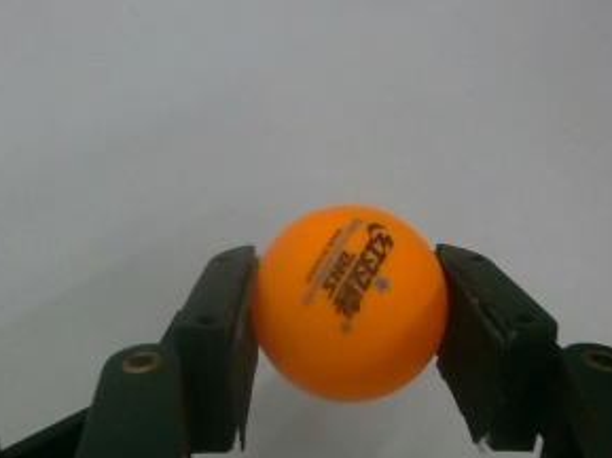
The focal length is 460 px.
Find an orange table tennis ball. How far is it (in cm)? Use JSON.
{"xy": [348, 308], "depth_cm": 7.6}
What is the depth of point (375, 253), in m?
0.074
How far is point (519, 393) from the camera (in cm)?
7.0
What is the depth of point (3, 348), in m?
0.141
